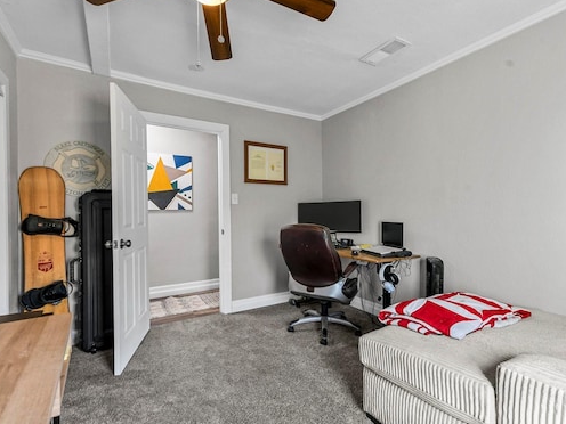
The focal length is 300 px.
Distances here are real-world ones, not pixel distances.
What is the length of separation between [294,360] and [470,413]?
1.24 m

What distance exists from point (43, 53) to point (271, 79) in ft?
5.96

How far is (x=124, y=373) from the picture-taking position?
2.00m

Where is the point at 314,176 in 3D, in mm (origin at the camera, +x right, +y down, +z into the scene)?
(393, -460, 3863)

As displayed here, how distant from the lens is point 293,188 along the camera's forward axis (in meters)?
3.71

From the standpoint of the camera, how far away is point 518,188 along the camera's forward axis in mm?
2082

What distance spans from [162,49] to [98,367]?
2.36 metres

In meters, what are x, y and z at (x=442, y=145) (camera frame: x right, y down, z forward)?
(1.32, -0.56, 2.55)

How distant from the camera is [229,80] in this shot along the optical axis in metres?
2.81

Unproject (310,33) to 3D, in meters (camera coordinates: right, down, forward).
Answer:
(0.19, -1.24, 2.10)

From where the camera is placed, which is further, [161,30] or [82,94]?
[82,94]

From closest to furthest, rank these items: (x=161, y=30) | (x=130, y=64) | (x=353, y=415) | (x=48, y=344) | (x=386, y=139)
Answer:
(x=48, y=344) → (x=353, y=415) → (x=161, y=30) → (x=130, y=64) → (x=386, y=139)

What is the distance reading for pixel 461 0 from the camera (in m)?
1.80

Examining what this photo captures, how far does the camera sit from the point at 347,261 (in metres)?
3.44

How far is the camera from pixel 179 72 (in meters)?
2.64

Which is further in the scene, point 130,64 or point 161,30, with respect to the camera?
point 130,64

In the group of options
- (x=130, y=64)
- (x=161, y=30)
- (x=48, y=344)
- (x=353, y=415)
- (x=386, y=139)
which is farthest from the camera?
(x=386, y=139)

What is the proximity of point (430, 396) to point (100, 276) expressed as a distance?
2317mm

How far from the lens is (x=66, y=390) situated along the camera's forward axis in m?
1.82

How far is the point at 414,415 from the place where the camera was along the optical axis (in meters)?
1.36

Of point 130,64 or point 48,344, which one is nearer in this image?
point 48,344

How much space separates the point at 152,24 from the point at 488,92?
2.40 metres

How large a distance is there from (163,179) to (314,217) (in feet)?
6.58
